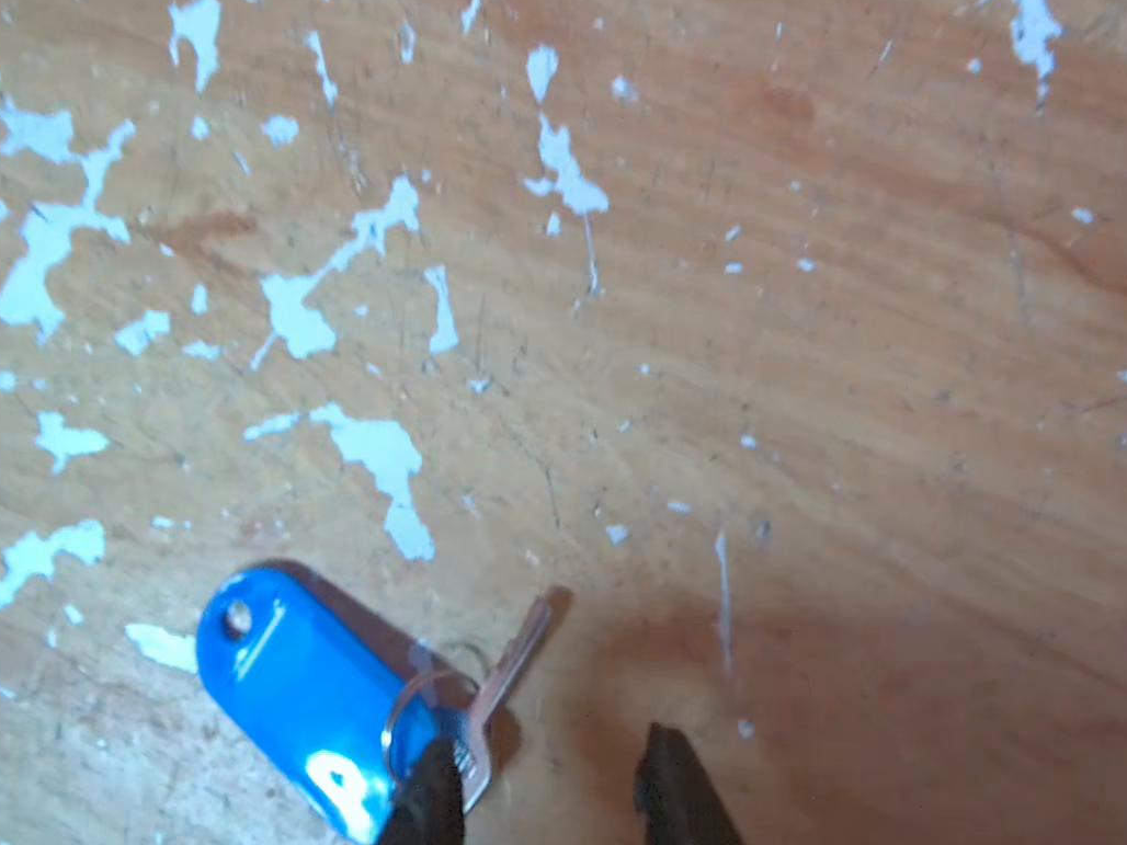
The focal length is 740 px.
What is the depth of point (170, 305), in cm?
13.9
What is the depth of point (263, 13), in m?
0.148
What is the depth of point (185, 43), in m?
0.148
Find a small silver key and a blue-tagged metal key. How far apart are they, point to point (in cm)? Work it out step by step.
Small silver key: at (481, 739), depth ≈ 11.7 cm
Blue-tagged metal key: at (342, 720), depth ≈ 11.6 cm
Gap in the image plane ≈ 2.2 cm
Depth gap = 11.7 - 11.6 = 0.1 cm
Total distance = sqrt(gap in the image plane^2 + depth gap^2) = sqrt(2.2^2 + 0.1^2) = 2.2 cm
